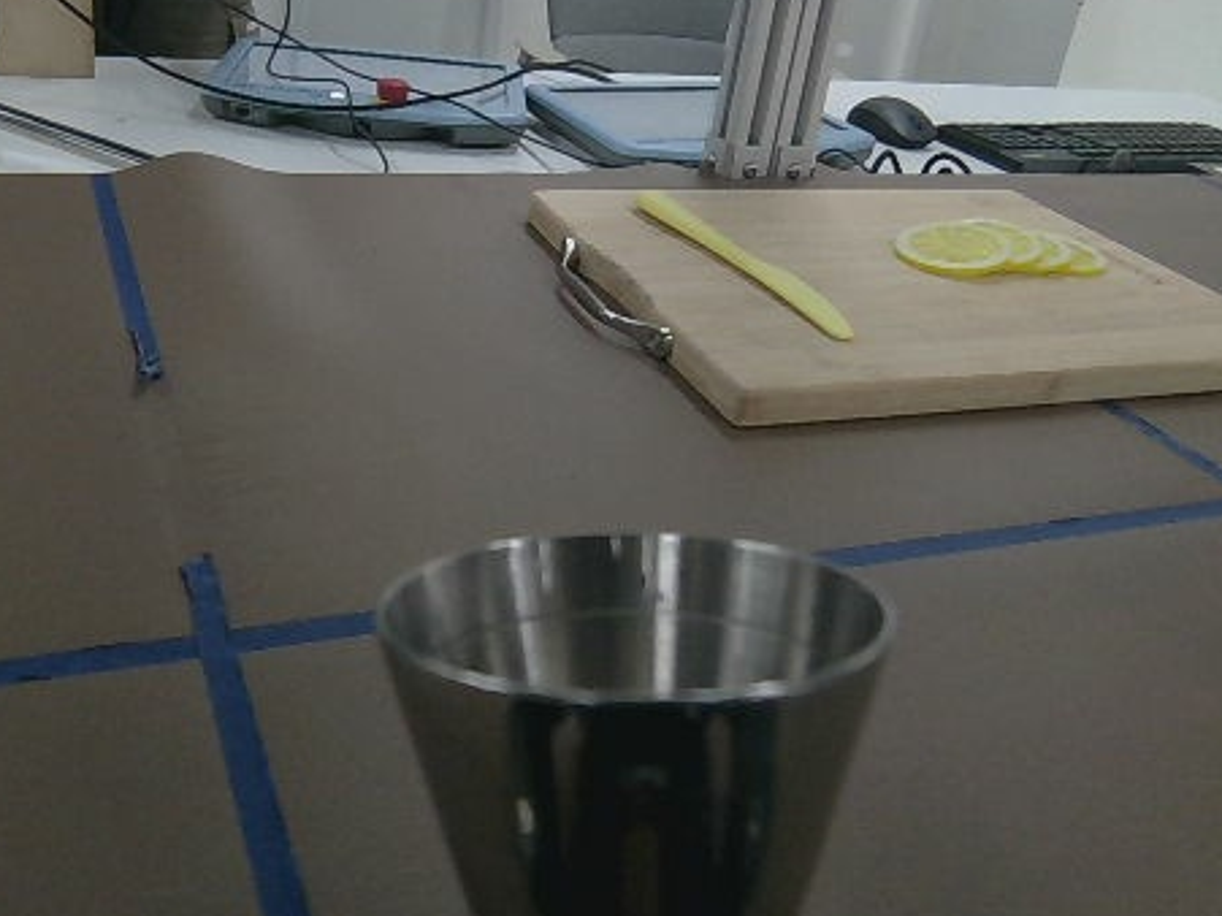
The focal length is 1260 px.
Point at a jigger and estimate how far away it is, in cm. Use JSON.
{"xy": [632, 768], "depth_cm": 16.2}
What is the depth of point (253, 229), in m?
0.62
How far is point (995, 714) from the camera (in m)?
0.35
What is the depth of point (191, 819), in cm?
28.7
